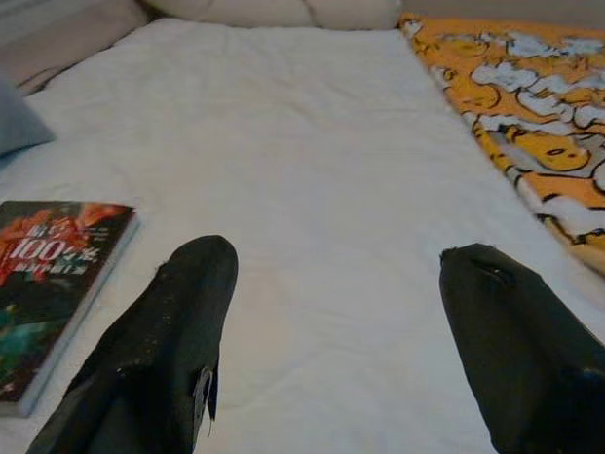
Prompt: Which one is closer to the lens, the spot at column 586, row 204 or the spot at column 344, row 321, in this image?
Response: The spot at column 344, row 321.

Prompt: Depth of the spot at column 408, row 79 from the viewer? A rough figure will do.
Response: I'd say 808mm.

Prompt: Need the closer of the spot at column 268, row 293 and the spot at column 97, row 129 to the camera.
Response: That's the spot at column 268, row 293.

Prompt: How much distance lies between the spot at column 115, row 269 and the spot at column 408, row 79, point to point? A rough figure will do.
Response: roughly 675mm

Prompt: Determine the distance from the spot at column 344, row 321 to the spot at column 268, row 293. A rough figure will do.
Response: 73mm or so.

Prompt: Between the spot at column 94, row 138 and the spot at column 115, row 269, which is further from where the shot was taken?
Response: Looks like the spot at column 94, row 138.

